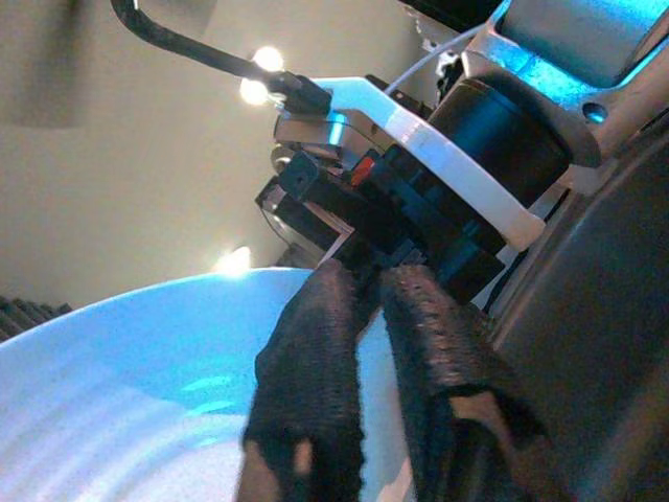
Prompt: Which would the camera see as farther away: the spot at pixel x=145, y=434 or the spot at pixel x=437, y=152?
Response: The spot at pixel x=145, y=434

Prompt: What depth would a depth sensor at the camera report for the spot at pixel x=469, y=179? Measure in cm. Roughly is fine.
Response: 12 centimetres

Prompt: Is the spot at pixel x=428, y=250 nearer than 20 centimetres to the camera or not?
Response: Yep

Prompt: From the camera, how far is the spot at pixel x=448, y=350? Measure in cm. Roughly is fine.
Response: 7 centimetres

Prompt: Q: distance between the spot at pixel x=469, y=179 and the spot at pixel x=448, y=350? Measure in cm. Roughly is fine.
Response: 7 centimetres

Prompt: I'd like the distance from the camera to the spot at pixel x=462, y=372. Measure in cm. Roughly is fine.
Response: 6 centimetres

